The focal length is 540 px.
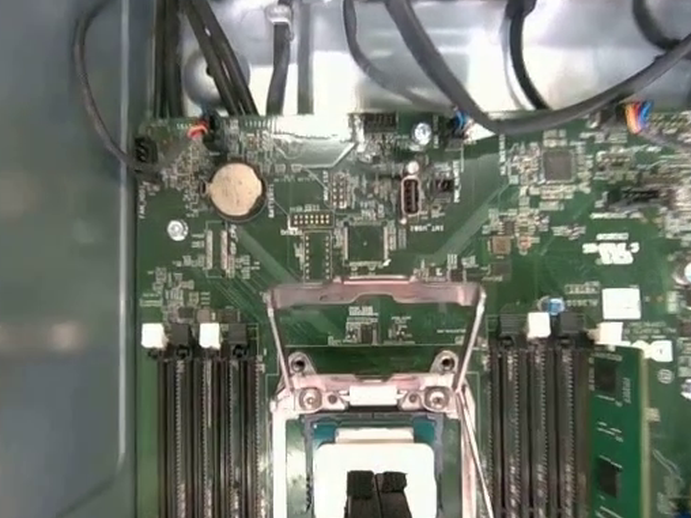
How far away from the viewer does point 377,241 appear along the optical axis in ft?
0.678

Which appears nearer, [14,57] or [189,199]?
[14,57]

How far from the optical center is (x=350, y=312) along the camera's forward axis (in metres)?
0.204

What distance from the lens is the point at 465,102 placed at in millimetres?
179

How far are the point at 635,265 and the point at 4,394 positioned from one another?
21.0cm

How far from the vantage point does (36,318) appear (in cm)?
14.5

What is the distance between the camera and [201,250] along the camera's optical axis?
20.8 centimetres

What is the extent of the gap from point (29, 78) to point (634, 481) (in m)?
0.214

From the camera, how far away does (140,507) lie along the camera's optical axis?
198mm

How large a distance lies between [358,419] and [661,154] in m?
0.153

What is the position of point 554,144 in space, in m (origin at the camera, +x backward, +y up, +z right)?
(-0.208, 0.044, 0.080)

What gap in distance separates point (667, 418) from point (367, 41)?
18.9 cm

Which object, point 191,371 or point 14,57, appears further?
point 191,371

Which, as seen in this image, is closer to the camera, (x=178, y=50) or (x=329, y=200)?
(x=329, y=200)

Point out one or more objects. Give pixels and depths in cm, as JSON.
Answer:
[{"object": "green card", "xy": [615, 449], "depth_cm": 17.6}, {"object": "cpu cover", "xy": [369, 396], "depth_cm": 19.5}]

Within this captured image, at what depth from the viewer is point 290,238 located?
0.681ft

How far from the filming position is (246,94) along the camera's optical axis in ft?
0.736

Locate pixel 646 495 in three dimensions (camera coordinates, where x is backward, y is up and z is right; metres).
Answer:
(-0.164, -0.074, 0.094)
